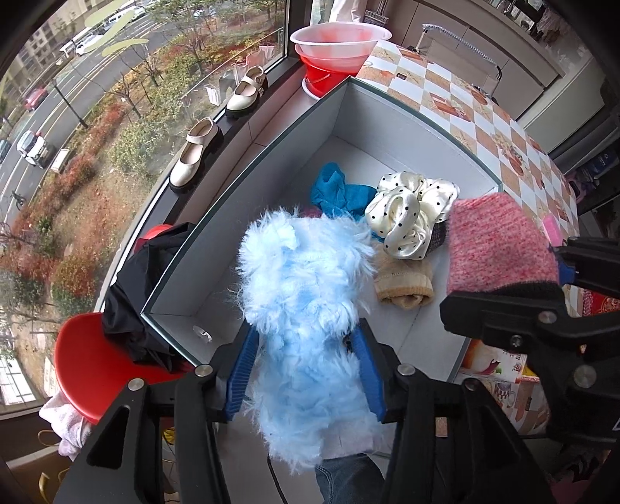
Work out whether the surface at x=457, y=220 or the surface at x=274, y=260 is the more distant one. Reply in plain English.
Of the two, the surface at x=457, y=220 and the surface at x=274, y=260, the farther is the surface at x=274, y=260.
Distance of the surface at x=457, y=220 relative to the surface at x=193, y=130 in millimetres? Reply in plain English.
A string stretched from the surface at x=193, y=130 to the surface at x=457, y=220 would measure 742 millimetres.
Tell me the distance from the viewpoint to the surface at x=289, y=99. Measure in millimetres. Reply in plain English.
The surface at x=289, y=99 appears at a camera distance of 967 millimetres.
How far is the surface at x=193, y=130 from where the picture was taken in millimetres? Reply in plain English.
The estimated depth of the surface at x=193, y=130 from the camera is 576 millimetres.
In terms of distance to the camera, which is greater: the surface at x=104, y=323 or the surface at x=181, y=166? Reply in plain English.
Of the two, the surface at x=104, y=323 and the surface at x=181, y=166, the farther is the surface at x=181, y=166.
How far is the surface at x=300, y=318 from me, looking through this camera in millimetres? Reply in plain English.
Seen from the camera, the surface at x=300, y=318 lies at a depth of 98 millimetres.
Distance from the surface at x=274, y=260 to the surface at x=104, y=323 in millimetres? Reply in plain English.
Measured in 3D, the distance from the surface at x=104, y=323 to the surface at x=274, y=260 is 456 millimetres.
